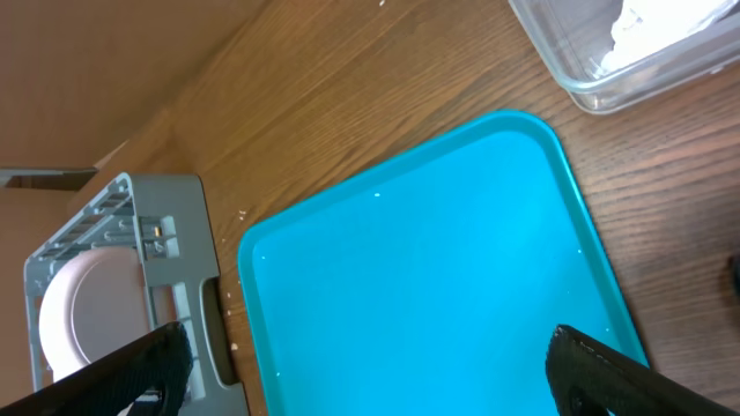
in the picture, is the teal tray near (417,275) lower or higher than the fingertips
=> higher
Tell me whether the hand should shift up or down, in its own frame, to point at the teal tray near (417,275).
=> down
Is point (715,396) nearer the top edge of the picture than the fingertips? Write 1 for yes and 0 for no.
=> 0
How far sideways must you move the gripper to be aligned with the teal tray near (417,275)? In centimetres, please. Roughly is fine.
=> 5 cm to the right
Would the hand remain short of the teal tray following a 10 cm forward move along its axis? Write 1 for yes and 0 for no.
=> 1
